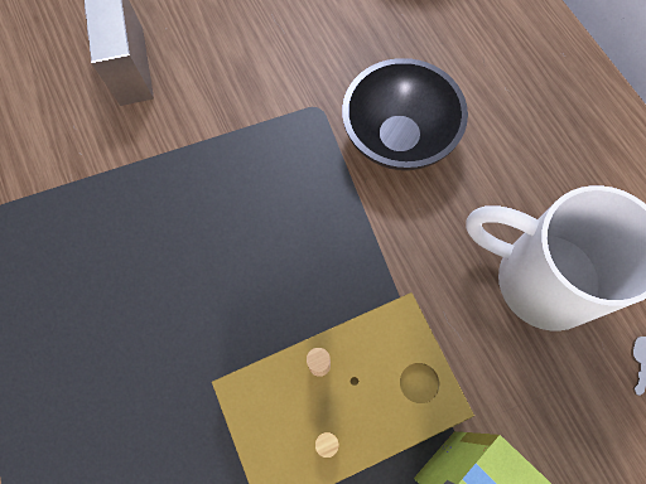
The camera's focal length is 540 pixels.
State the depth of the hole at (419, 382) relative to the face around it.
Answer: 0.5 centimeters.
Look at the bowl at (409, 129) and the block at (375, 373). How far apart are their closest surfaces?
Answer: 8.8 centimeters.
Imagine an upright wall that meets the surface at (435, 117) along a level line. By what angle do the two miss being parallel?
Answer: 48°.
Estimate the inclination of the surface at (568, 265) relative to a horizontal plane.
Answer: 0°.
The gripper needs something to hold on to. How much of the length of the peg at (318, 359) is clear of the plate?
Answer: 3.1 centimeters.
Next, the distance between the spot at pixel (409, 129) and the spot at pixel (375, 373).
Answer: 19.2 centimeters.
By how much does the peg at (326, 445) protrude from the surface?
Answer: 1.4 centimeters.
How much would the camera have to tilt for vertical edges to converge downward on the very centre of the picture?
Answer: 18°.
